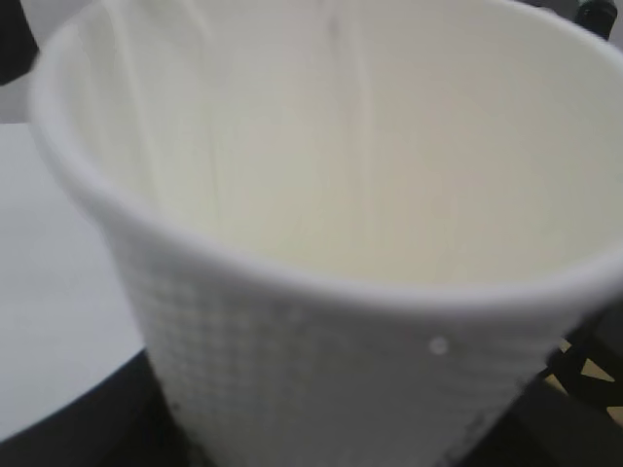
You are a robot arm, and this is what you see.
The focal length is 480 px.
Q: Measure the point at (x=29, y=417) to the point at (x=10, y=156), straight line. (Unit: centimeters)
A: 35.9
Q: I want to know how far the point at (x=10, y=156) is from the camera. (Unit: centimeters)
A: 55.2
Q: Okay, how far behind the point at (x=56, y=400) does the point at (x=110, y=284) sit (centimeters)?
A: 8.5
Q: 30cm — is the point at (x=54, y=216) closer than that to the camera?
A: Nope
